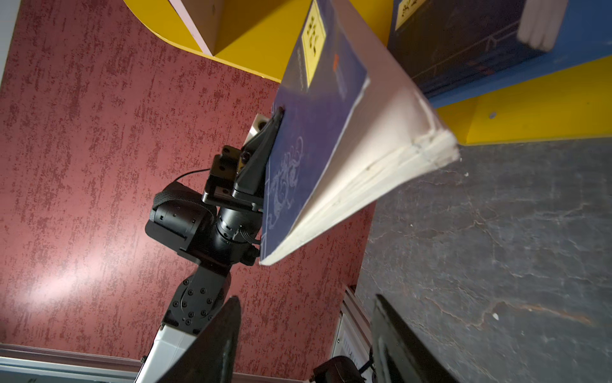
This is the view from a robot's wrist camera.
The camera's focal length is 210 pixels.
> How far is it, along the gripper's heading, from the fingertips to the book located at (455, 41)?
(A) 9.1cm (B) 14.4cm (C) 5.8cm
B
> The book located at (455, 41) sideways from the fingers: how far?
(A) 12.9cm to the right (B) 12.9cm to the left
A
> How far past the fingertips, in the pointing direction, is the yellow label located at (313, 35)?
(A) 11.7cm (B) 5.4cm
A
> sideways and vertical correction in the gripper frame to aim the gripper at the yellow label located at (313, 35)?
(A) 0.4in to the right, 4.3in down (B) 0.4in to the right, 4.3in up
B
